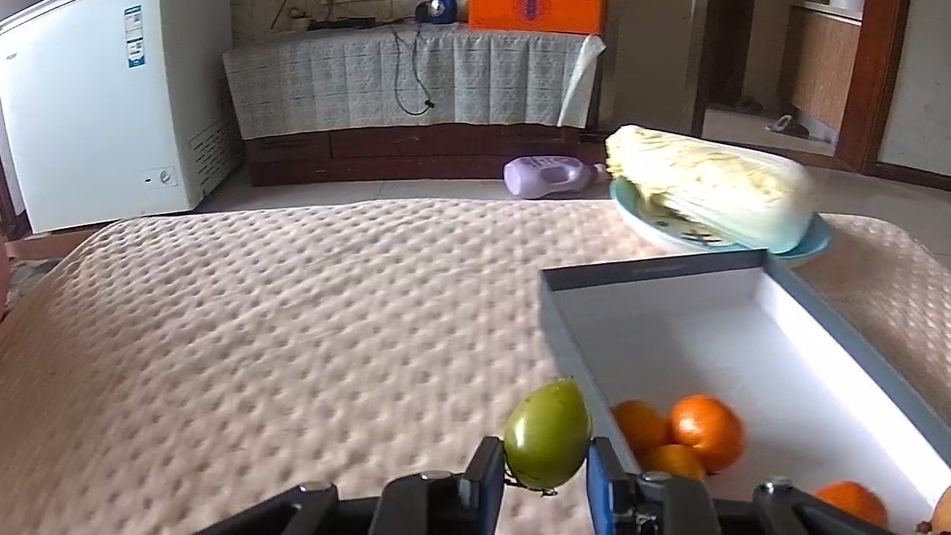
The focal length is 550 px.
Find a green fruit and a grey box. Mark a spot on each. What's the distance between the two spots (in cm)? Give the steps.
Green fruit: pixel (547, 434), depth ≈ 14.7 cm
Grey box: pixel (869, 362), depth ≈ 28.4 cm
Offset in the image plane ≈ 19.2 cm
Depth offset = 28.4 - 14.7 = 13.7 cm
Straight-line distance = √(offset in the image plane² + depth offset²) = √(19.2² + 13.7²) = 23.6 cm
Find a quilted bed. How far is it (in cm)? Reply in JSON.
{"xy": [255, 340], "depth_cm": 32.7}
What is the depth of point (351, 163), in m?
1.69
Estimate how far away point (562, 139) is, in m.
1.71
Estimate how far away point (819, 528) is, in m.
0.08
